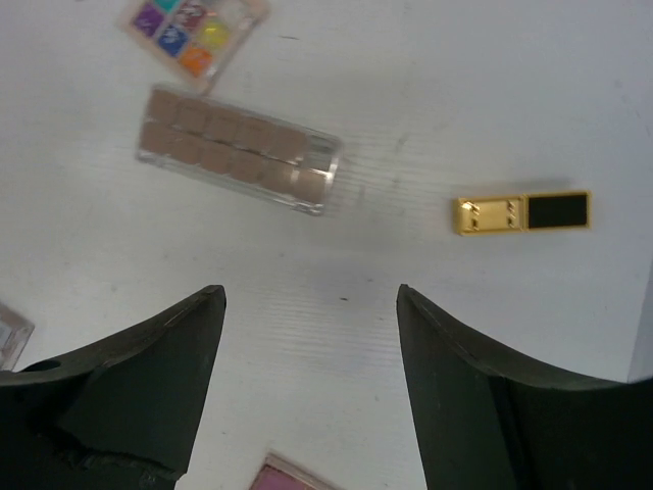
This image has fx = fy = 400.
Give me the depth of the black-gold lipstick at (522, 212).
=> about 232 mm
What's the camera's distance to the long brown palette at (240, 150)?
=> about 254 mm
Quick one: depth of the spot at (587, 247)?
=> about 252 mm
